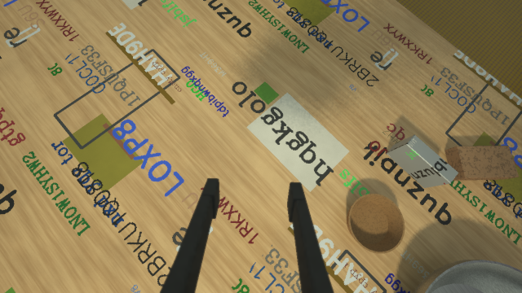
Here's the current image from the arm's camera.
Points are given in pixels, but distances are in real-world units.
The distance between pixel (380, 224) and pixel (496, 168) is 16.3 centimeters.
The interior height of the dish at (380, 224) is 2.0 centimeters.
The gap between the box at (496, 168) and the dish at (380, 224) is 9.8 centimeters.
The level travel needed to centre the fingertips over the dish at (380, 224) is 14.4 centimeters.
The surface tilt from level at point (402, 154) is 90 degrees.
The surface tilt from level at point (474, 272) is 42 degrees.
